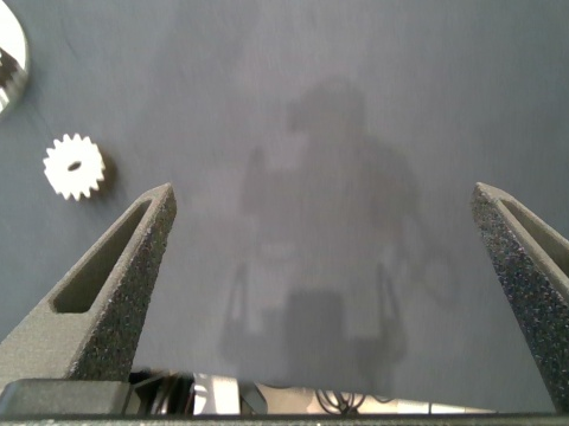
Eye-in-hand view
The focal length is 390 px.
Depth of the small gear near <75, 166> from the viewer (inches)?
11.0 inches.
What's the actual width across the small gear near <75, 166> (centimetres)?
4.1 centimetres.
